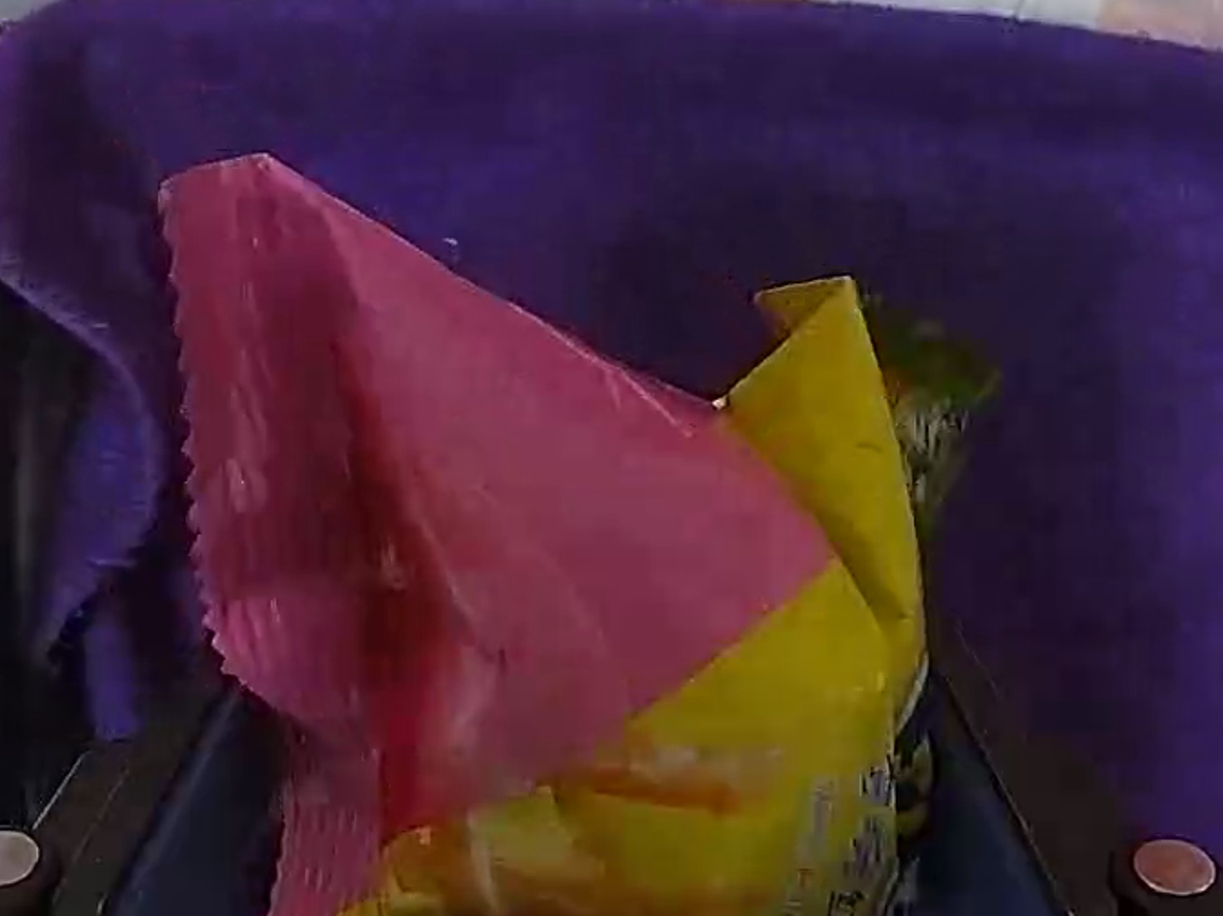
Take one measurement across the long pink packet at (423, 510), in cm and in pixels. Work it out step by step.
True span ≈ 5.0 cm
Edge pixels: (196, 558), (742, 443)
Span in the image = sqrt((742 - 196)^2 + (558 - 443)^2) = 558 px
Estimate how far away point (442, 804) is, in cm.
8.7
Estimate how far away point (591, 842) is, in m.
0.086
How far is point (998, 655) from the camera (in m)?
0.181
